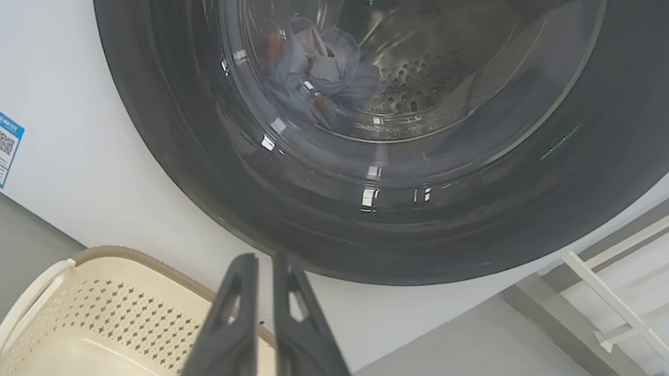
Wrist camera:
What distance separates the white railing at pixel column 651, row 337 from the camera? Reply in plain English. The distance from the camera to the white railing at pixel column 651, row 337 is 144.3 centimeters.
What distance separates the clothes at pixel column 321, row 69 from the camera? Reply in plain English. The distance from the camera to the clothes at pixel column 321, row 69 is 44.9 centimeters.
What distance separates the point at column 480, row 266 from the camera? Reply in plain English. The distance from the camera to the point at column 480, row 266 is 43.0 centimeters.
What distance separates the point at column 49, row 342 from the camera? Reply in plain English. The distance from the camera to the point at column 49, row 342 is 42.5 centimeters.
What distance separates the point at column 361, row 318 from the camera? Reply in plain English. The distance from the camera to the point at column 361, row 318 is 54.3 centimeters.
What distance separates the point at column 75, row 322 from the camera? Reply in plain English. The distance from the camera to the point at column 75, row 322 is 44.8 centimeters.
